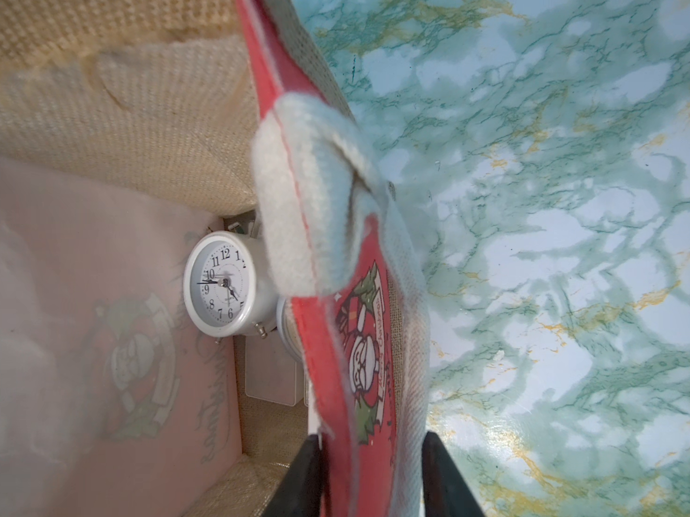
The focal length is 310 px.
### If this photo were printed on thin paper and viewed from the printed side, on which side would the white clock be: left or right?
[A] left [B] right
A

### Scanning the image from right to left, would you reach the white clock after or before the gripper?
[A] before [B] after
B

